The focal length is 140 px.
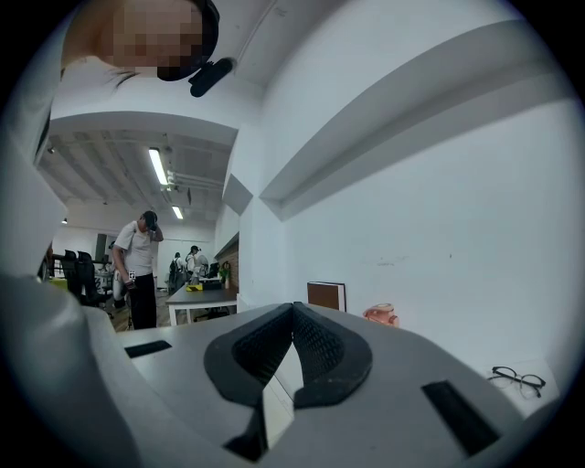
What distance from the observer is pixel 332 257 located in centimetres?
51.7

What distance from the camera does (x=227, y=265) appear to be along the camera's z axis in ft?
8.08

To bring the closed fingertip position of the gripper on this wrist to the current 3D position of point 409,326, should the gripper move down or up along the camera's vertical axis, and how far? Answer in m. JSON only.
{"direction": "down", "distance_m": 0.191}

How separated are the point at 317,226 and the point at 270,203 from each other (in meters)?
0.39

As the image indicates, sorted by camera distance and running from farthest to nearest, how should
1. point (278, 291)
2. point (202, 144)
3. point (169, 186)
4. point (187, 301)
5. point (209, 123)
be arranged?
point (169, 186) → point (202, 144) → point (187, 301) → point (209, 123) → point (278, 291)

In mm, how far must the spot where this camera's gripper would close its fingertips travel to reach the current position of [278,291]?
702

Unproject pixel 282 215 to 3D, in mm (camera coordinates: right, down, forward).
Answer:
(-66, -122, 860)

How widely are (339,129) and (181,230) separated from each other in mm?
6540

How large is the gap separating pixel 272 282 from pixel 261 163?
744 mm

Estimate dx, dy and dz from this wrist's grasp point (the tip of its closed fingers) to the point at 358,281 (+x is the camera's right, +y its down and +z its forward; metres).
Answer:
(0.219, 0.098, 0.307)

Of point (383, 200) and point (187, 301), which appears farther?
point (187, 301)

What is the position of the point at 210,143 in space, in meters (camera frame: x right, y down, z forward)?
(-1.424, -1.578, 1.921)

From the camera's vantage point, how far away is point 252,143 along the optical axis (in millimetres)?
878

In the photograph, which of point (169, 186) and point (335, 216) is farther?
point (169, 186)

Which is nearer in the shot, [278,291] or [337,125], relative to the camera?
[337,125]

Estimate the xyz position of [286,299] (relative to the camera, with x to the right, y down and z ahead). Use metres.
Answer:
(-0.040, 0.370, 0.749)

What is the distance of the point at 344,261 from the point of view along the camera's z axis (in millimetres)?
470

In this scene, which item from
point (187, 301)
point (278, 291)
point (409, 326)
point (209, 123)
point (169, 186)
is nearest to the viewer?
point (409, 326)

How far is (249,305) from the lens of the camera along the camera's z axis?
2.143 feet

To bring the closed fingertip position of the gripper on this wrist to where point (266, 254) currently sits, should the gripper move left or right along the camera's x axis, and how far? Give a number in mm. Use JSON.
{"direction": "left", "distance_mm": 145}

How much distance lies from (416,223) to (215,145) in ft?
9.41

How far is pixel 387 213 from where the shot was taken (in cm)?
35.6

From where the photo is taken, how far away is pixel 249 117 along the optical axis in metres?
1.01

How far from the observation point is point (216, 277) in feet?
10.65

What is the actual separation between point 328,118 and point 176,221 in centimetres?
662.1

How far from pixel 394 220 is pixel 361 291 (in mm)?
239

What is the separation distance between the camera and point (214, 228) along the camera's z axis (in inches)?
219.44
